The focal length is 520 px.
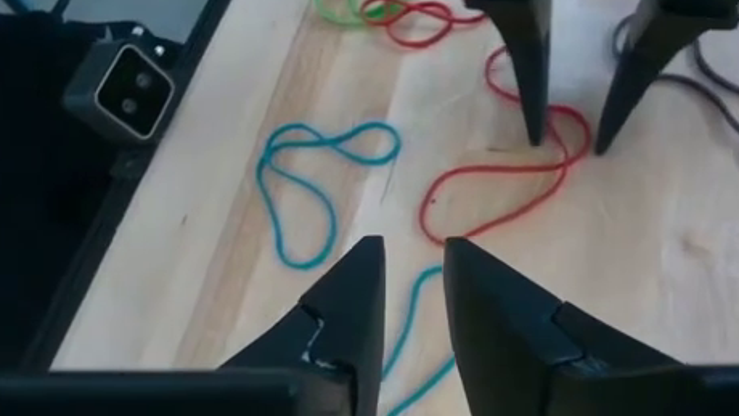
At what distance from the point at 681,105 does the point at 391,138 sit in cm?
13.6

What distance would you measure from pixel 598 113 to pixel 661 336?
103mm

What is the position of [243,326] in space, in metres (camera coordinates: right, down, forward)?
(-0.059, 0.055, 0.250)

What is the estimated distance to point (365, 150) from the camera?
0.893 feet

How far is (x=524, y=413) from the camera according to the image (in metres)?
0.068

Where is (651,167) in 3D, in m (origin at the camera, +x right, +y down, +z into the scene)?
(0.122, -0.017, 0.224)

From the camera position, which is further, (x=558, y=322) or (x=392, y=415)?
(x=392, y=415)

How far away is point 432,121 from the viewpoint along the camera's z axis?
26.8 cm

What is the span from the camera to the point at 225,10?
0.355 meters

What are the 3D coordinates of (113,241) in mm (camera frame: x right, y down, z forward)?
(-144, 19, 296)

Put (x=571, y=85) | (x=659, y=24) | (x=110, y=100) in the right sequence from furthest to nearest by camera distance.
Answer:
(x=110, y=100) → (x=571, y=85) → (x=659, y=24)

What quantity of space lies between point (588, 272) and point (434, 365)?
73mm

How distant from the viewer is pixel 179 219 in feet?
0.949

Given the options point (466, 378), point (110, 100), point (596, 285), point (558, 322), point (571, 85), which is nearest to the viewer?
point (558, 322)

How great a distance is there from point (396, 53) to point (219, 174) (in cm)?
12.1

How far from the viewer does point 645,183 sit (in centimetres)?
22.2

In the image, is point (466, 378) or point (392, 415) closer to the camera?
point (466, 378)

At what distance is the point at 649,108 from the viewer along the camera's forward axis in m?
0.236

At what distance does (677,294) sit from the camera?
0.201 m

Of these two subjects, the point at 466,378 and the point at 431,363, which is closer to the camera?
the point at 466,378

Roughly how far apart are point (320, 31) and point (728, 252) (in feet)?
0.796

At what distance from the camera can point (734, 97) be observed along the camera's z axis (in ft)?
0.741
